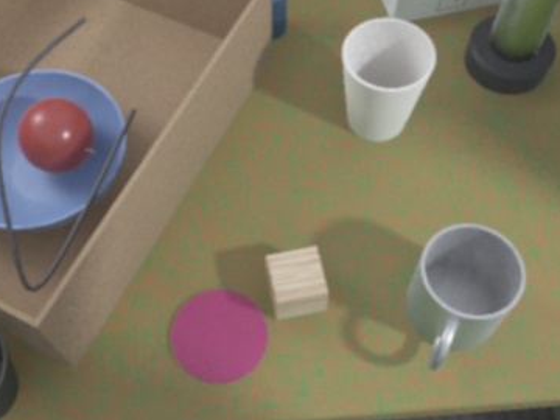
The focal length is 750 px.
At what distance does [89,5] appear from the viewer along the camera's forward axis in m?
0.87

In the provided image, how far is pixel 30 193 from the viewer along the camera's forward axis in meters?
0.75

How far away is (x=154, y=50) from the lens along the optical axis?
0.84 m

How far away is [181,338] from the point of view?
687 millimetres

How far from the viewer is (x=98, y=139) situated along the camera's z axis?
774mm

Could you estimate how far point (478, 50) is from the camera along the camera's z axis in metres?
0.80

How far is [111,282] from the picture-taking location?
26.51 inches
